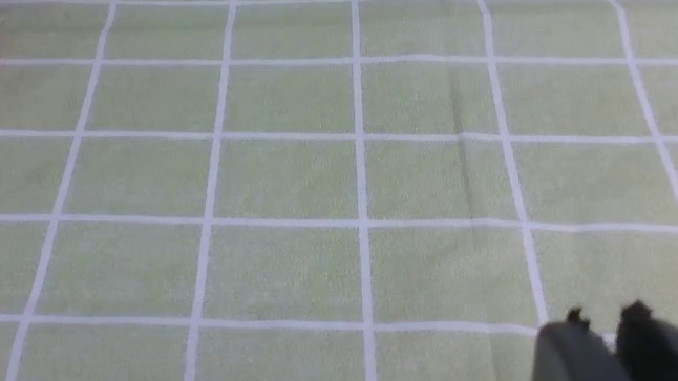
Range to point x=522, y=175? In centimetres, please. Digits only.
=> 30.7
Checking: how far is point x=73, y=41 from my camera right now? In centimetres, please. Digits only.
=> 35.3
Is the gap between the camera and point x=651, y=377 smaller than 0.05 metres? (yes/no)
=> no
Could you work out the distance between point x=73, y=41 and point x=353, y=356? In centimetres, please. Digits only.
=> 17.3
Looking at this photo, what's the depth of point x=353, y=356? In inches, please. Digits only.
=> 10.2
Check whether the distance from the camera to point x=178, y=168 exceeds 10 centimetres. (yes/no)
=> yes
